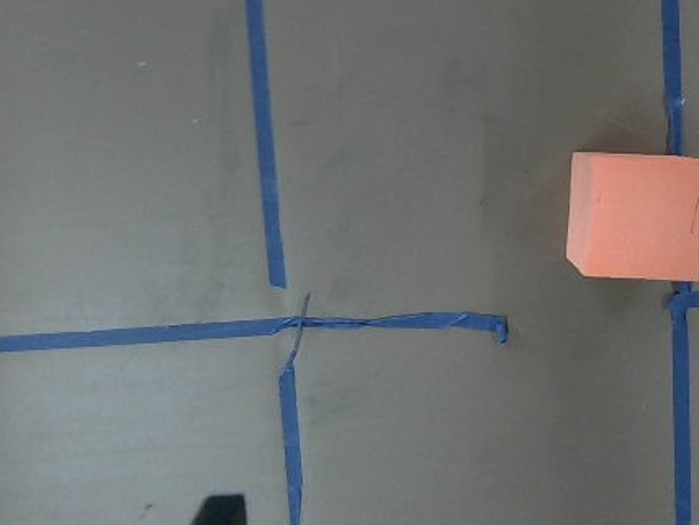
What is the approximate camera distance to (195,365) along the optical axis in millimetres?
473

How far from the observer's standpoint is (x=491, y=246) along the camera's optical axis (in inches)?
17.41

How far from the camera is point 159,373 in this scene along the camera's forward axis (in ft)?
1.561

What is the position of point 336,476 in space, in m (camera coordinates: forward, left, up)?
(0.475, 0.008, -0.132)

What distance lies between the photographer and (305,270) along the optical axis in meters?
0.456

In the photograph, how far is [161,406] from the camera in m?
0.479

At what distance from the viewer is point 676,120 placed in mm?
419

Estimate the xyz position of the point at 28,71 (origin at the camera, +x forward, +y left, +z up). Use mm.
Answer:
(455, 185, 111)

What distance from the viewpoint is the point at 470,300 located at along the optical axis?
0.449 meters

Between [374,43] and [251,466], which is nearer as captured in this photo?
[374,43]

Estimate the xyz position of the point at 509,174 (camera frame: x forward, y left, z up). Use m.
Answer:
(0.434, -0.093, 0.051)

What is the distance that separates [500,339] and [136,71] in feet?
0.865

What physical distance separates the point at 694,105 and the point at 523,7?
113mm

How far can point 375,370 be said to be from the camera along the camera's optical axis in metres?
0.462

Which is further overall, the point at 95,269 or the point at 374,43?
the point at 95,269

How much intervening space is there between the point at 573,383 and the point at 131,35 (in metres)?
0.330

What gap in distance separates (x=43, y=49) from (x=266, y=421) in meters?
0.254

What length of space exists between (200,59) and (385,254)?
155mm

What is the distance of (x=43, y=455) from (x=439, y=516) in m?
0.248

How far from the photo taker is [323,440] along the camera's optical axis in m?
0.472
